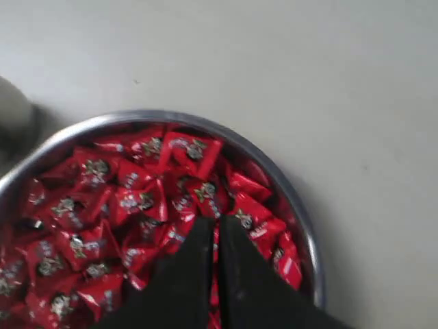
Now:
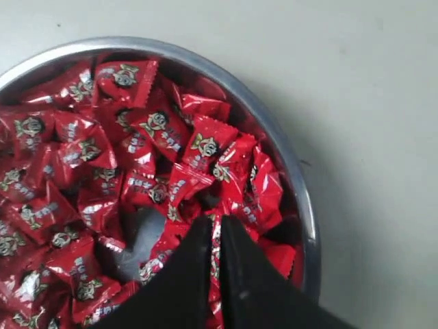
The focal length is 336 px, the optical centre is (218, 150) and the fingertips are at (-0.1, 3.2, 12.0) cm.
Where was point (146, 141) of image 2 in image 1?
[192, 203]
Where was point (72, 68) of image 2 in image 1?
[147, 128]
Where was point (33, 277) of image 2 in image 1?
[63, 300]
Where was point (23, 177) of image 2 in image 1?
[79, 209]
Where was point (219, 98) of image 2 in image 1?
[262, 183]
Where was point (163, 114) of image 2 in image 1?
[214, 186]
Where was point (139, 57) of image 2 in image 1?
[208, 136]
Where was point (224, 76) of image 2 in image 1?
[271, 166]
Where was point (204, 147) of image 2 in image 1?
[242, 221]
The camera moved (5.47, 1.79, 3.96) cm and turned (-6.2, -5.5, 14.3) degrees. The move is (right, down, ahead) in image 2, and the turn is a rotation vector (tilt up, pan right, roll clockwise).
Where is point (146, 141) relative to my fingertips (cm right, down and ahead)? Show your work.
Same point in image 1: (192, 203)
Lens distortion: small
Without the rotation = (192, 203) rotated by (6.2, 5.5, -14.3) degrees = (233, 167)
Shift in x = 233 − 146 = 87 px
Pixels from centre = 233 − 218 = 15 px
Depth = (focal length × move right − pixels from centre × move ahead) ÷ shift = (336 × 5.47 − 15 × 3.96) ÷ 87 = (1837.92 − 59.4) ÷ 87 = 1778.52 ÷ 87 = 20.4 cm
Right of the camera = (x − centre x) × depth ÷ focal length = (146 − 218) × 20.4 ÷ 336 = -4.4 cm
Down from the camera = (y − centre y) × depth ÷ focal length = (141 − 150) × 20.4 ÷ 336 = -0.5 cm
From the fingertips = (right, down, depth) − fingertips = (-4.4, -0.5, 20.4) − (-0.1, 3.2, 12.0) = (-4.3, -3.7, 8.4) cm
Is that point where the fingertips would close? no
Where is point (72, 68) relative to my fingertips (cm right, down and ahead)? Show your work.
Same point in image 1: (147, 128)
Lens distortion: small
Without the rotation = (147, 128) rotated by (6.2, 5.5, -14.3) degrees = (172, 106)
Shift in x = 172 − 72 = 100 px
Pixels from centre = 172 − 218 = -46 px
Depth = (focal length × move right − pixels from centre × move ahead) ÷ shift = (336 × 5.47 − (-46) × 3.96) ÷ 100 = (1837.92 − (-182.16)) ÷ 100 = 2020.08 ÷ 100 = 20.2 cm
Right of the camera ≈ -8.6 cm
Down from the camera ≈ -4.8 cm
From the fingertips = (right, down, depth) − fingertips = (-8.6, -4.8, 20.2) − (-0.1, 3.2, 12.0) = (-8.5, -8.0, 8.2) cm
Is that point where the fingertips would close? no
